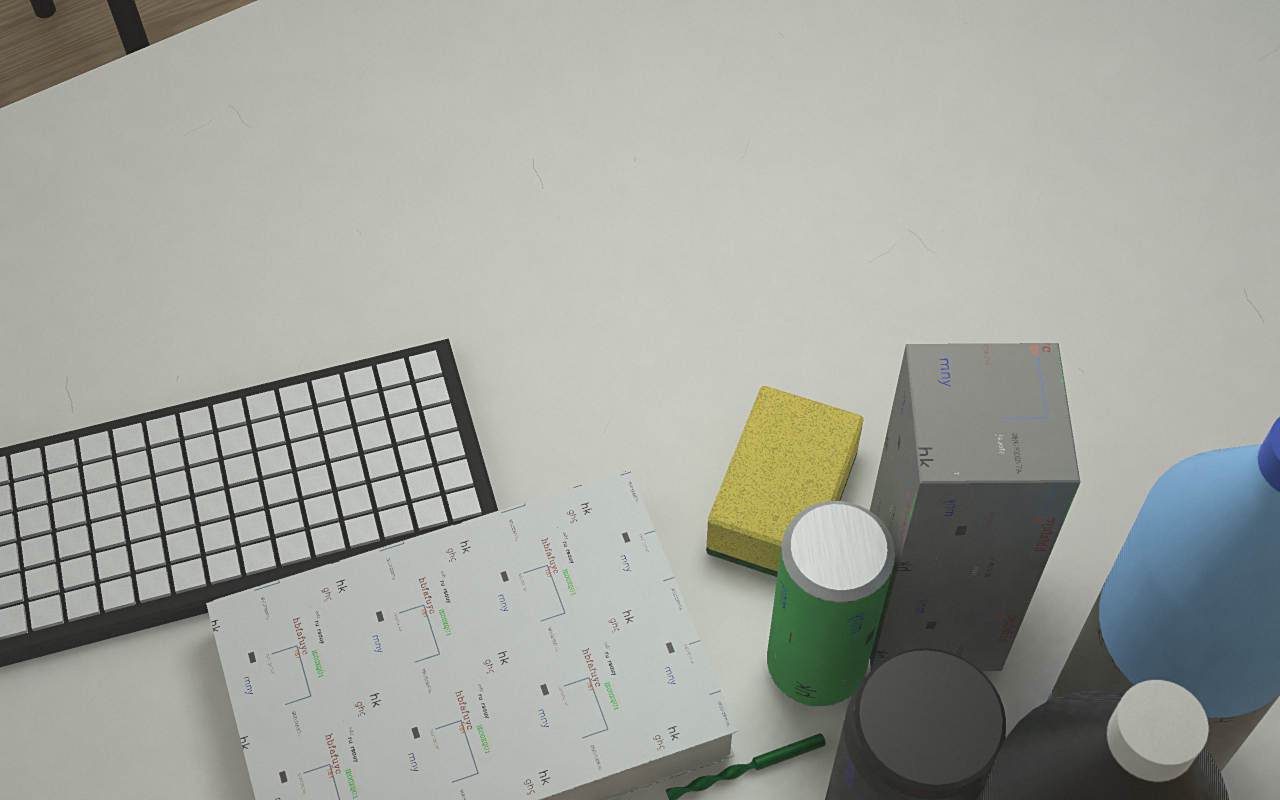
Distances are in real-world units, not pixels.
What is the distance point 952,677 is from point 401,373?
391 mm

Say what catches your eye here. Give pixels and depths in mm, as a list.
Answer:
- sponge (780, 475): 952 mm
- jar (919, 731): 760 mm

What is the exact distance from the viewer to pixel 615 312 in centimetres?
105.8

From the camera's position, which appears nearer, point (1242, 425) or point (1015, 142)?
point (1242, 425)

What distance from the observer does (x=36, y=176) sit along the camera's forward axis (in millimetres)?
1116

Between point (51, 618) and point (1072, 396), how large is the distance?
58.2 cm

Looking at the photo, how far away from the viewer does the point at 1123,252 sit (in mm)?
1079

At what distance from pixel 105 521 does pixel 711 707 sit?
349mm

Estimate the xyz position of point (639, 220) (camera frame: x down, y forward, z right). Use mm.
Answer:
(-111, 1095, 0)

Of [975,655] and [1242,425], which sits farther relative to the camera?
[1242,425]

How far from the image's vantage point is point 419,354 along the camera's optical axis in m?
1.022

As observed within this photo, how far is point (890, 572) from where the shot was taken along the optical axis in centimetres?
82.0

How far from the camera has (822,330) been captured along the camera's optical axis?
41.34 inches

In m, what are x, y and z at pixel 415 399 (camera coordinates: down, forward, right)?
(0.000, 1.009, -0.128)

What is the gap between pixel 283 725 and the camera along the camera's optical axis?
0.883 m

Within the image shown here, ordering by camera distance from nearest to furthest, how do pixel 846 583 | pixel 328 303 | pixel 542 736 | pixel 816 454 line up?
pixel 846 583, pixel 542 736, pixel 816 454, pixel 328 303

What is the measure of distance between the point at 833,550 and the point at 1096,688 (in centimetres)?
13.3

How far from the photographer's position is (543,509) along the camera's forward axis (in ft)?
3.108
